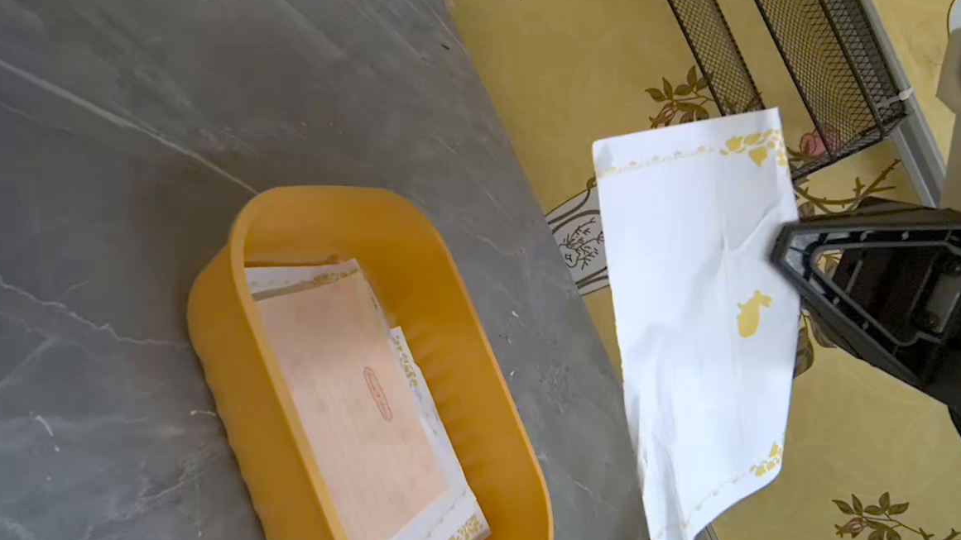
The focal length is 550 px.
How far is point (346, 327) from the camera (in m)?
0.331
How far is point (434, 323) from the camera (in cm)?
38.0
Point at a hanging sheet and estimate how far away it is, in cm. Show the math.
Pixel: (695, 324)
Opposite edges: (687, 124), (736, 503)
Size in pixels = √((736 - 687)² + (503 - 124)²) = 382 px
Actual size ≈ 13.6 cm
Distance = focal length × actual size / size in pixels = 550 × 13.6 / 382 = 19.6 cm
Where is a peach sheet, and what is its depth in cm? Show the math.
Pixel: (359, 410)
Opposite edges: (309, 288), (402, 527)
Size in pixels = √((402 - 309)² + (527 - 288)²) = 256 px
Actual size ≈ 13.9 cm
Distance = focal length × actual size / size in pixels = 550 × 13.9 / 256 = 29.9 cm
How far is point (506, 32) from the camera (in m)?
0.754
